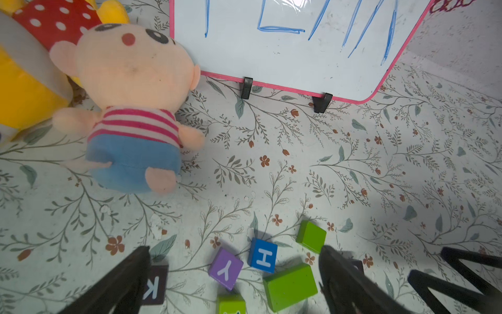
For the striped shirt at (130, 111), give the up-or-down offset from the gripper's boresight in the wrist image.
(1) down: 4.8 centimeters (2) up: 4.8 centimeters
2
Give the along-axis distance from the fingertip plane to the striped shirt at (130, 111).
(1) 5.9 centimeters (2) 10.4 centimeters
2
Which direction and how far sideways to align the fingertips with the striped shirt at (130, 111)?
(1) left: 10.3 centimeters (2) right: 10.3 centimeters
1
